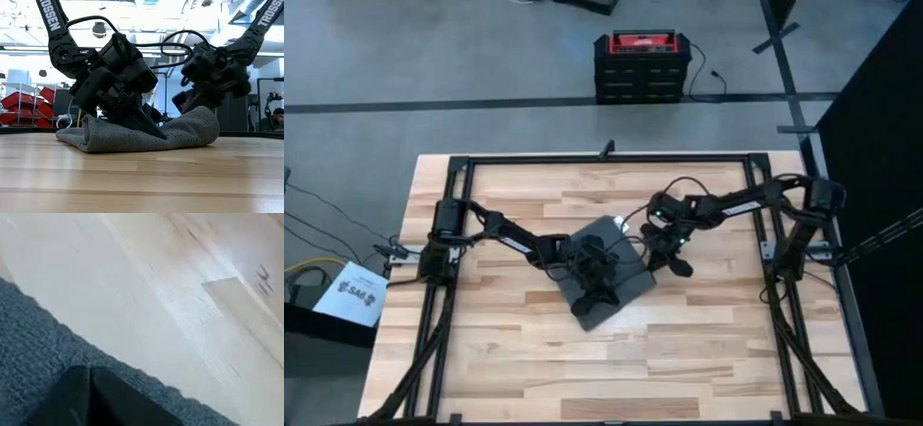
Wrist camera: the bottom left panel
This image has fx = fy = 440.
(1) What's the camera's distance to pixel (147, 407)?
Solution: 8.3 cm
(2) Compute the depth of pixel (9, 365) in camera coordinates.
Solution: 10.6 cm
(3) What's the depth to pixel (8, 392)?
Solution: 10.1 cm
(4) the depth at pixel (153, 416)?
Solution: 8.0 cm
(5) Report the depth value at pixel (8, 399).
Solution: 10.0 cm
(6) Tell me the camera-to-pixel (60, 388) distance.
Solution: 8.9 cm
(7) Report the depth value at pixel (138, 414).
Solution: 8.0 cm
